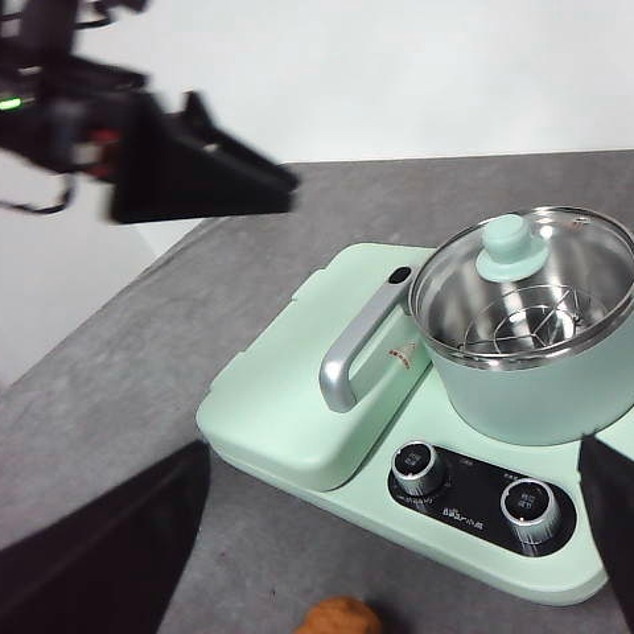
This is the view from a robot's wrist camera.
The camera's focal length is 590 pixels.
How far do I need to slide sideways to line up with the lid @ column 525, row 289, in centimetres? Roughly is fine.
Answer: Probably 9 centimetres to the right.
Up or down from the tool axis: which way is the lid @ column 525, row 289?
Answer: In the tool frame, the vertical direction toward the lid @ column 525, row 289 is down.
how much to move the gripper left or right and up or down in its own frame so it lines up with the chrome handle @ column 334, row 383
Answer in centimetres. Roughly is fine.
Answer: Move the gripper 4 centimetres to the left and 13 centimetres down.
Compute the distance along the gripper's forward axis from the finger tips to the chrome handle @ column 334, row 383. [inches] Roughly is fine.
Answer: I'd say 11 inches.
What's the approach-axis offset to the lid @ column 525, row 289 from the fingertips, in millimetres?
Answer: Looks like 280 millimetres.
